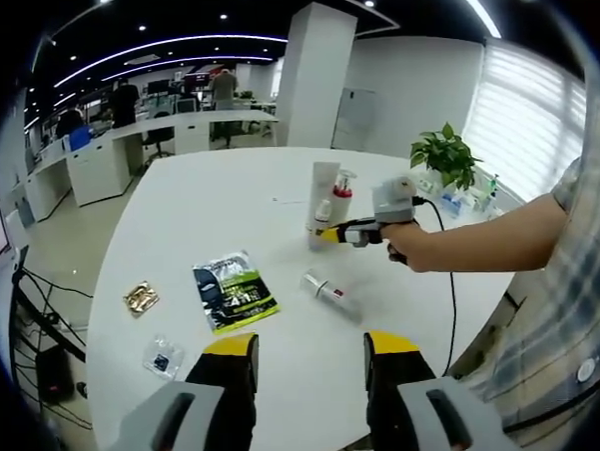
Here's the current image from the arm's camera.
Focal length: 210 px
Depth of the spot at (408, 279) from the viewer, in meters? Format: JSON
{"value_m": 0.415}
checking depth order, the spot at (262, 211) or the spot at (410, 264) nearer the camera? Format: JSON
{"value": "spot at (410, 264)"}
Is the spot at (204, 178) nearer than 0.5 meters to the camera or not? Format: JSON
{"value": false}
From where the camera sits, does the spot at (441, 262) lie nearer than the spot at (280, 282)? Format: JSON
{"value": true}
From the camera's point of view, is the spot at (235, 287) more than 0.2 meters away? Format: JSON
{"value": true}
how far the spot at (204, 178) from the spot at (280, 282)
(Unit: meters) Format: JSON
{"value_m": 0.507}
